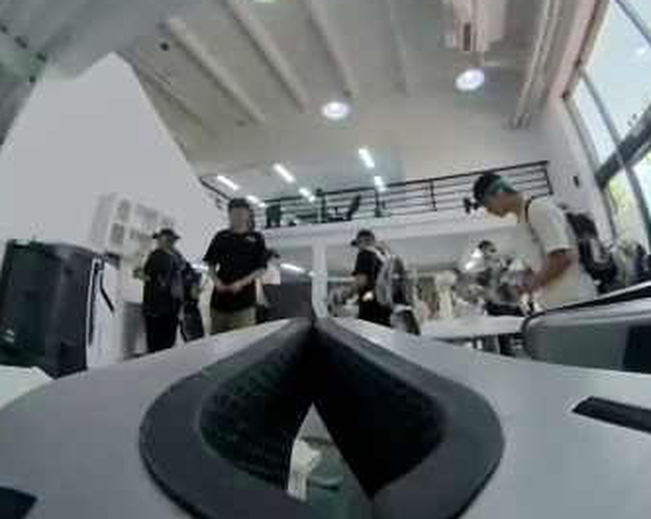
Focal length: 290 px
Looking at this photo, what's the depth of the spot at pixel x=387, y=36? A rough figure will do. roughly 456 cm
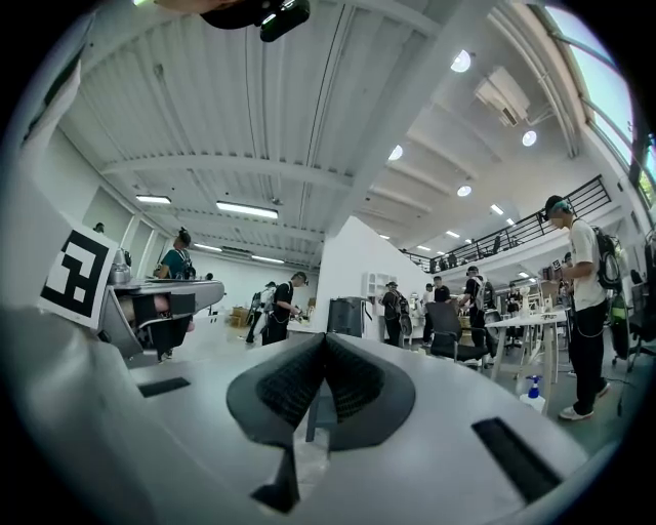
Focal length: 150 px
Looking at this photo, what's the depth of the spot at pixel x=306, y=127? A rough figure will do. roughly 138 cm
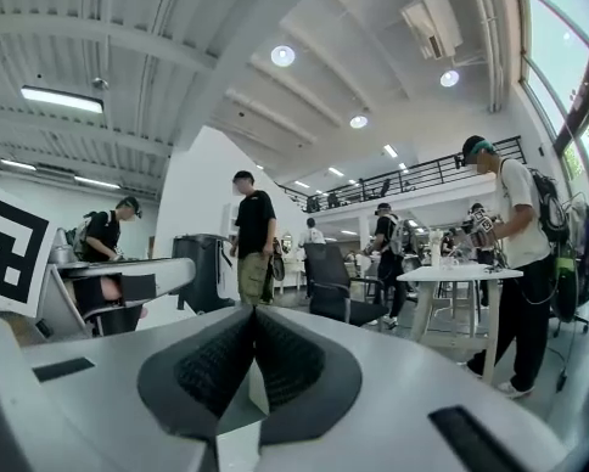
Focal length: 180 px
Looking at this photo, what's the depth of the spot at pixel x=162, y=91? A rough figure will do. roughly 137 cm
